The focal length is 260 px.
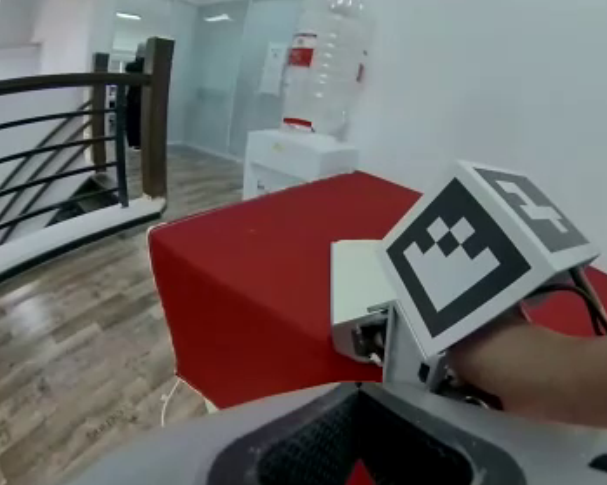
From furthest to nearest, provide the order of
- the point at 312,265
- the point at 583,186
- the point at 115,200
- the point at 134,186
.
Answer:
the point at 134,186, the point at 115,200, the point at 583,186, the point at 312,265

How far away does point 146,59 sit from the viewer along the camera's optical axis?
1540 mm

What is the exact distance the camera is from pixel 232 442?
0.207 feet

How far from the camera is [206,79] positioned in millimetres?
3879

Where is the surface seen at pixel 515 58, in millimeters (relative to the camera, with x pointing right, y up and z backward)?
(623, 595, -557)

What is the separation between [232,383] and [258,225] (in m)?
0.26

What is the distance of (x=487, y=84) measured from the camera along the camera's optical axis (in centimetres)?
63.3

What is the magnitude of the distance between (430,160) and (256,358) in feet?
2.70

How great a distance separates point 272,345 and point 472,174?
0.879 feet

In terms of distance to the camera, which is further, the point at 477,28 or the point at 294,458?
the point at 477,28

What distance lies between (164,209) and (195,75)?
127.00 inches

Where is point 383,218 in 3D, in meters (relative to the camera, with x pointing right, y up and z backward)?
(0.179, 0.057, -0.571)

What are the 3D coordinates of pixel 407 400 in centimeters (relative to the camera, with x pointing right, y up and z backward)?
(3.6, -5.8, -8.0)

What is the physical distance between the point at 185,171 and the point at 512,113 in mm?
3431

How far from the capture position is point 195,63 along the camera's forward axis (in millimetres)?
3903

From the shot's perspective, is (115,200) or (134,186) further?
(134,186)

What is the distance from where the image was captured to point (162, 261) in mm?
368

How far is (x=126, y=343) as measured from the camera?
1011mm

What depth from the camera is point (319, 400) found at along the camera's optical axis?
0.09 meters

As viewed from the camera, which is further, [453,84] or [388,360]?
[453,84]

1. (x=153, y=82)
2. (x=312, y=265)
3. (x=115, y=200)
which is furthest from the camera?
(x=115, y=200)

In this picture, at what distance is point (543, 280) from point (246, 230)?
400 millimetres

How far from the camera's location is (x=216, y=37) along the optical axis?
354.7cm
